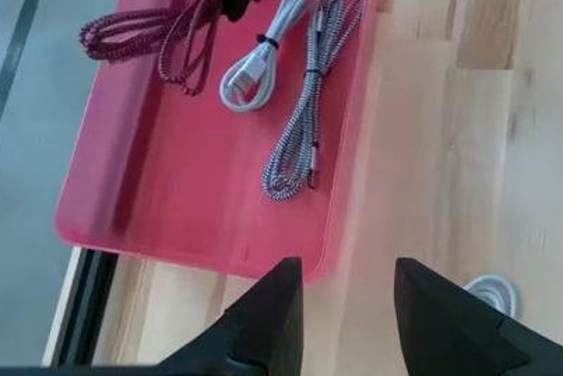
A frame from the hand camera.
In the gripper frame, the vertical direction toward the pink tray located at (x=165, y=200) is down.
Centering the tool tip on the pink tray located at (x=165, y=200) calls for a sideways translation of 129 mm to the left.
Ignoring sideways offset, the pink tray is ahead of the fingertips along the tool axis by 231 mm.
